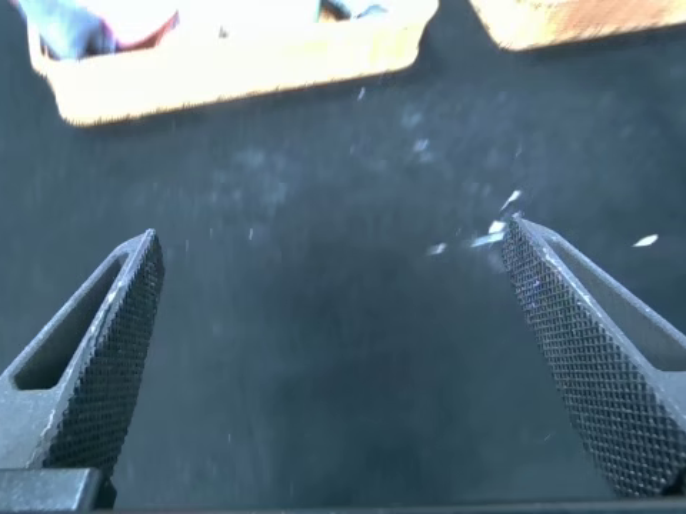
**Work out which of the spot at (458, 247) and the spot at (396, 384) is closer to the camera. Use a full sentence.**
Measured from the camera, the closer of the spot at (458, 247) and the spot at (396, 384) is the spot at (396, 384).

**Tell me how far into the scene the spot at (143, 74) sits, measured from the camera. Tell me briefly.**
The camera depth at the spot at (143, 74) is 0.414 m.

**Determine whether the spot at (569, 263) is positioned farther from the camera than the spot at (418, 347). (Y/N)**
N

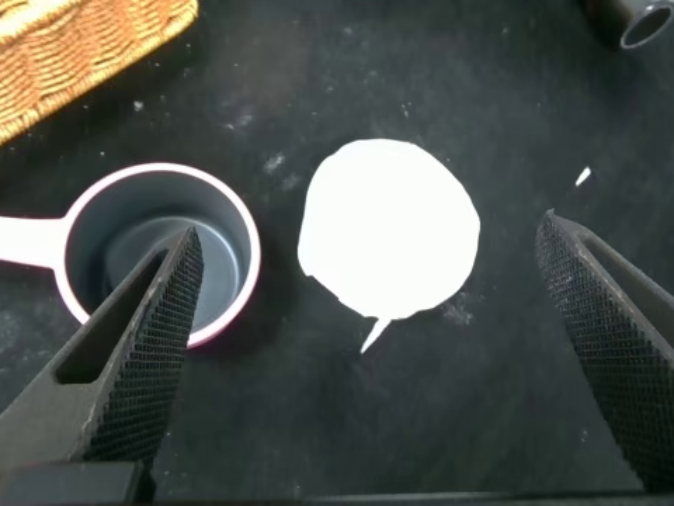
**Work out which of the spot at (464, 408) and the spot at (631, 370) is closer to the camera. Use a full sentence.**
Measured from the camera, the closer of the spot at (464, 408) and the spot at (631, 370) is the spot at (631, 370).

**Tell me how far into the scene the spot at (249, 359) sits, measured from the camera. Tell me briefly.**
The camera depth at the spot at (249, 359) is 0.247 m.

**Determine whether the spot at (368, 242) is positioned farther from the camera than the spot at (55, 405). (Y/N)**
Y

